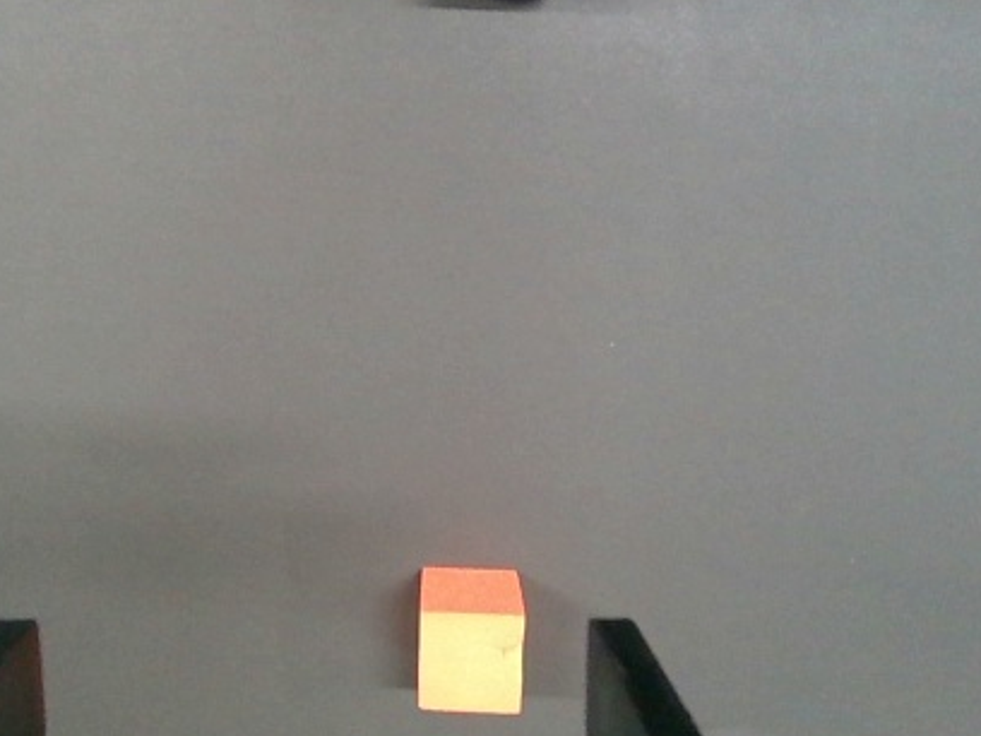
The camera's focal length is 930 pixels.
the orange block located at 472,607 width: 60 mm
